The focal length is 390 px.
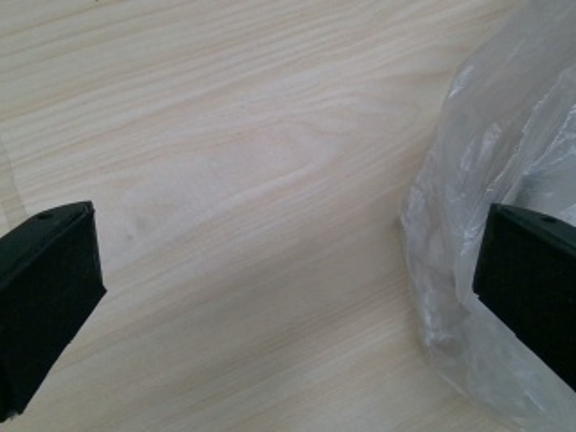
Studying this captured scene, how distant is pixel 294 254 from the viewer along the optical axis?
18.6cm

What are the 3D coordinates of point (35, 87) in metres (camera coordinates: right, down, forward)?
(-0.134, -0.068, 0.197)

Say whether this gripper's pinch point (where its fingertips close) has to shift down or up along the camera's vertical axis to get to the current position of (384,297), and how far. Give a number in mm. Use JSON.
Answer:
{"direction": "down", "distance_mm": 36}

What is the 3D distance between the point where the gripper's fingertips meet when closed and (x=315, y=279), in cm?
7.8

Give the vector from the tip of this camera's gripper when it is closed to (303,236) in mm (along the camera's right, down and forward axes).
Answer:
(5, 8, 77)

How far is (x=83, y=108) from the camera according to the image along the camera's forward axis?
0.196m

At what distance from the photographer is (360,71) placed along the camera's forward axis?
22.3 cm

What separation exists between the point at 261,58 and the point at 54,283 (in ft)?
0.592

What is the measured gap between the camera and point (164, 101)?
203 mm

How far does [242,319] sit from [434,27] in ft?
0.664

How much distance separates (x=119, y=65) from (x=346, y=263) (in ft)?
0.525

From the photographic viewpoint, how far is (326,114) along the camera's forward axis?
212mm

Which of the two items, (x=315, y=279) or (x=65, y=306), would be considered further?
(x=315, y=279)

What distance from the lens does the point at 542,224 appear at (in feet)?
0.283

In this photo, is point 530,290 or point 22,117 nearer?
point 530,290

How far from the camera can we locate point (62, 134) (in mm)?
191

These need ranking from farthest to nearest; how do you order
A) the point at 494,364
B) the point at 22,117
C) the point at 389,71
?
the point at 389,71, the point at 22,117, the point at 494,364

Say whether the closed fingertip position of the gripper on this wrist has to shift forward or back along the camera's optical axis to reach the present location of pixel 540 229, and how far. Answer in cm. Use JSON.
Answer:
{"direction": "back", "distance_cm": 2.8}

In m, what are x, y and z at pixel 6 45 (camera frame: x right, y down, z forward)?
(-0.155, -0.094, 0.203)

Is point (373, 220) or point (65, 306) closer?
point (65, 306)

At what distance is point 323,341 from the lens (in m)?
0.176

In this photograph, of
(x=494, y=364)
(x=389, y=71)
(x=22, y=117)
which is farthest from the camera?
(x=389, y=71)

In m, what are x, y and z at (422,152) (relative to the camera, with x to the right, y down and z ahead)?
(0.070, -0.034, 0.211)

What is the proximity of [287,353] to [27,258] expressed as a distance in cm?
12.7

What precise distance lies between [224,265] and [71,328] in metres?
0.103

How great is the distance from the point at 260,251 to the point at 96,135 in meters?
0.103

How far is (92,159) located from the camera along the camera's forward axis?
0.618ft
